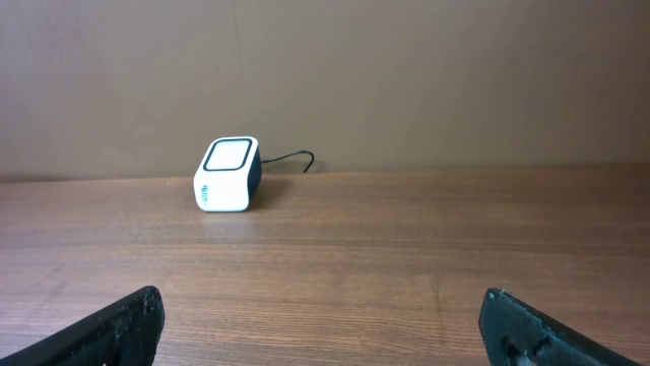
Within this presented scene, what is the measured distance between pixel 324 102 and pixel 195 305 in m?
0.387

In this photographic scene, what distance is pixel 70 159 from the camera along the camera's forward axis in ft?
2.318

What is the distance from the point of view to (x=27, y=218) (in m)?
0.570

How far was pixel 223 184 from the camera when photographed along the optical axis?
50.6 cm

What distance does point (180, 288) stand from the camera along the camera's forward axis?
1.231 ft

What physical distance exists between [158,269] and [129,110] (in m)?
0.379

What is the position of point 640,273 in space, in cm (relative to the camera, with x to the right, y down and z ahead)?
(32.8, 9.5, 33.7)

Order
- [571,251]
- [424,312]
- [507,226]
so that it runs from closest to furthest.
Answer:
[424,312], [571,251], [507,226]

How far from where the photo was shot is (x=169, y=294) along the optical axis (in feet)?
1.208

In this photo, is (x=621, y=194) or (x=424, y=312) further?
(x=621, y=194)

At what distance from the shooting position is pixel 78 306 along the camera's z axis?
36.2cm

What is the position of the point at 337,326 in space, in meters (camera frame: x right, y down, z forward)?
(0.015, 0.136, 0.309)

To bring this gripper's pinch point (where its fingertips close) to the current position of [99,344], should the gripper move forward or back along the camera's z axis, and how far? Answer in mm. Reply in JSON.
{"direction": "back", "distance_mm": 26}

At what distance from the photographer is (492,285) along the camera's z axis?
34.1cm

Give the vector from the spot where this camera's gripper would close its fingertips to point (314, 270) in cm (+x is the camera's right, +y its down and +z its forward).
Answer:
(-0.9, 6.8, 28.8)

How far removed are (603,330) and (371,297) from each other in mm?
201

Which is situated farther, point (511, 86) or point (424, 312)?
point (511, 86)

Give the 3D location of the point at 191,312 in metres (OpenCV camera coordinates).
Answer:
(-0.136, 0.135, 0.340)

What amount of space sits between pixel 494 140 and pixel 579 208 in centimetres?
17.5

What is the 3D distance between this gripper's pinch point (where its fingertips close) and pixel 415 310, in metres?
0.258

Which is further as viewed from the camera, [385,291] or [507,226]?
[507,226]

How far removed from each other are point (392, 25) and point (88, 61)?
549 mm

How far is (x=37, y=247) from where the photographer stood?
478 millimetres

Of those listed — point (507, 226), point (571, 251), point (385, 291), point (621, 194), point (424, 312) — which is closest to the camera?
point (424, 312)

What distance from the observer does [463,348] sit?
0.279m

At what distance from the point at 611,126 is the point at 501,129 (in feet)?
0.570

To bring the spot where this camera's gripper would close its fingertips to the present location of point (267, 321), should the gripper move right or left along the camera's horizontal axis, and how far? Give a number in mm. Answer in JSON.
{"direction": "left", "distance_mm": 53}
